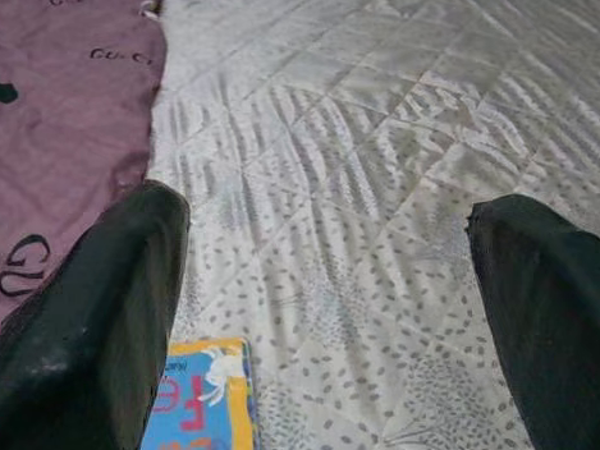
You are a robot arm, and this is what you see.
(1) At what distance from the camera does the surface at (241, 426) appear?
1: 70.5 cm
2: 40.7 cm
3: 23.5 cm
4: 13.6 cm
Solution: 2
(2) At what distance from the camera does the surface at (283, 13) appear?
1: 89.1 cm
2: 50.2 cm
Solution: 1
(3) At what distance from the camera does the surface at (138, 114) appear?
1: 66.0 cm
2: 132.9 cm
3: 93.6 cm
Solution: 1
